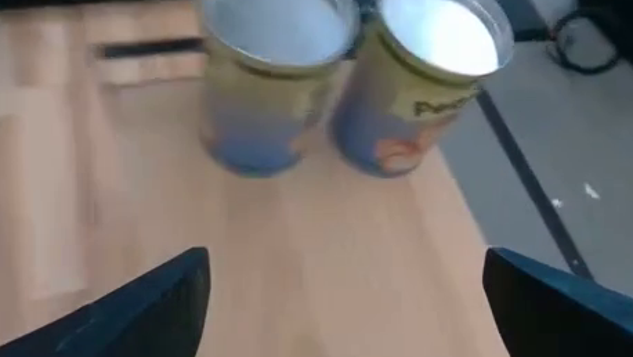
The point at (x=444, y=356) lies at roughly 23.6 centimeters from the camera.
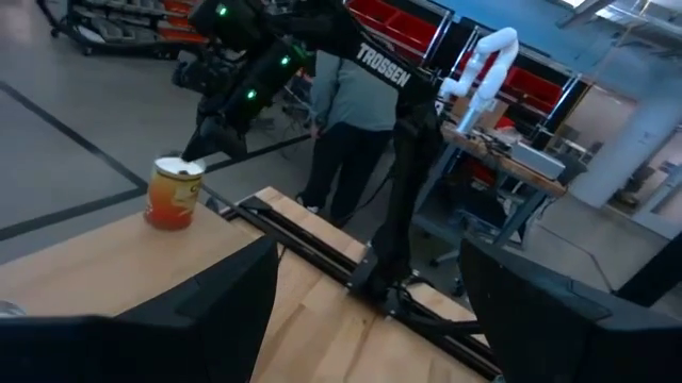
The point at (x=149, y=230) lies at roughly 48.1 centimeters from the camera.
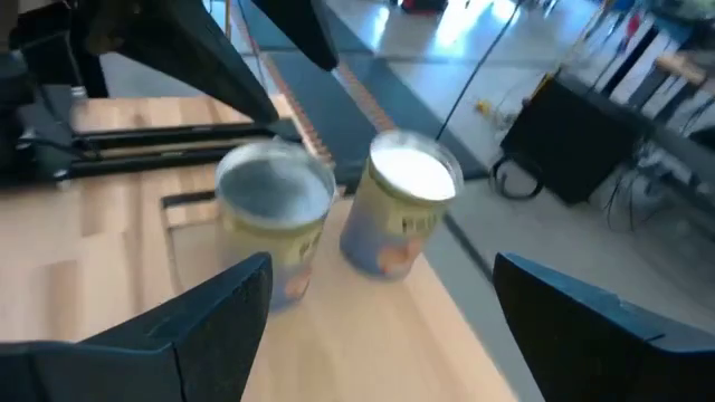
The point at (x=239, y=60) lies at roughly 16.3 centimeters from the camera.
